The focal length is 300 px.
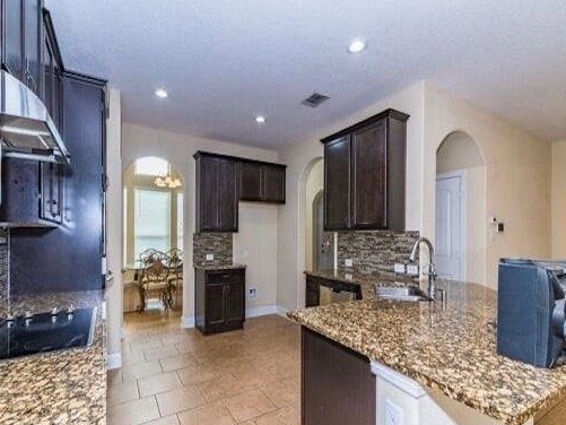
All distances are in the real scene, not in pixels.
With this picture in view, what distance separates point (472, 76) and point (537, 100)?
1078mm

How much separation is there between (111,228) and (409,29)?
10.6ft

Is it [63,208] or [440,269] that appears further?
[440,269]

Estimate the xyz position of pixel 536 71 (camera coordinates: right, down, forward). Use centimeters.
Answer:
(226, -125, 278)

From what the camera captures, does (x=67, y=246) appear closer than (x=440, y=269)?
Yes

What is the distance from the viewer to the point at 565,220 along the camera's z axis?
14.8 feet

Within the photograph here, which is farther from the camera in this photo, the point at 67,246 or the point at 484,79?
the point at 484,79

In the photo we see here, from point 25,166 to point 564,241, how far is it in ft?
20.6

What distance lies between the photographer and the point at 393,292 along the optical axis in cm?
221

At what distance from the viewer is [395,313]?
1.60m

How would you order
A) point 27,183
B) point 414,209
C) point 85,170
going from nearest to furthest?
point 27,183 < point 85,170 < point 414,209

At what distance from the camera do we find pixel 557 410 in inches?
94.9

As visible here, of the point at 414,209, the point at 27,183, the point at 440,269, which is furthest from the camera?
the point at 440,269

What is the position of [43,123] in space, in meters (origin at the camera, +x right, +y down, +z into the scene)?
(-0.89, -0.33, 1.11)

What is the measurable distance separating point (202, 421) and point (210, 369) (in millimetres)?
841

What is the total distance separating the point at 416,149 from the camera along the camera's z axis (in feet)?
10.1

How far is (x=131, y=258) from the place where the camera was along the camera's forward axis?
7.27m

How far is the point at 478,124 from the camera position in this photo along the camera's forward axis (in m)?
3.58

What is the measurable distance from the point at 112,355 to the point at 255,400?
1.61m

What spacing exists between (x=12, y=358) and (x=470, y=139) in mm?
4264

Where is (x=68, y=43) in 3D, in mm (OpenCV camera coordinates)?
(-1661, -1301, 2309)

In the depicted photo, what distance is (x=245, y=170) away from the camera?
4.77 metres

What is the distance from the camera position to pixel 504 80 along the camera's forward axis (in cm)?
295
